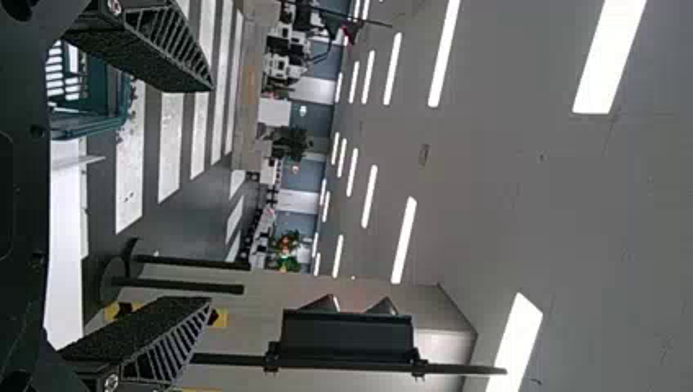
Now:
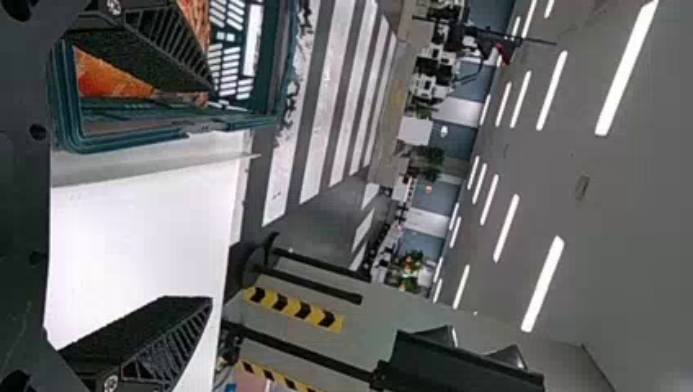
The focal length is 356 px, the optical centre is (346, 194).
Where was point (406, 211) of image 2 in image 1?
[276, 193]
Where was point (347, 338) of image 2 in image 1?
[234, 330]
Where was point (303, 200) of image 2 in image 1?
[162, 197]
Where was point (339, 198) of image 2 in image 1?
[203, 190]
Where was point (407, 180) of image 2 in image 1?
[273, 162]
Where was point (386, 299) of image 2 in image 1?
[268, 283]
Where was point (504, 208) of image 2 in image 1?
[365, 178]
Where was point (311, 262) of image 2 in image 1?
[182, 262]
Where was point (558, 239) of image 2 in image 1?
[411, 199]
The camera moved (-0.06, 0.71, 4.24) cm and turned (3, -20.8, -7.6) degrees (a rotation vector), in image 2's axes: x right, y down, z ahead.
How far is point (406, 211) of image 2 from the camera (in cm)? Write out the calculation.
Match in image 1: (276, 193)
Lens distortion: small
Corrected for the turn = (276, 193) rotated by (-3, 20.8, 7.6) degrees = (406, 211)
Disparity in x = 406 - 406 = 0 px, too small to triangulate
Depth ≈ 1500.7 cm
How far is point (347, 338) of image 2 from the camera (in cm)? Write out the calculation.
Match in image 1: (234, 330)
Lens distortion: small
Corrected for the turn = (234, 330) rotated by (-3, 20.8, 7.6) degrees = (348, 337)
Disparity in x = 348 - 347 = 1 px, too small to triangulate
Depth ≈ 260.7 cm
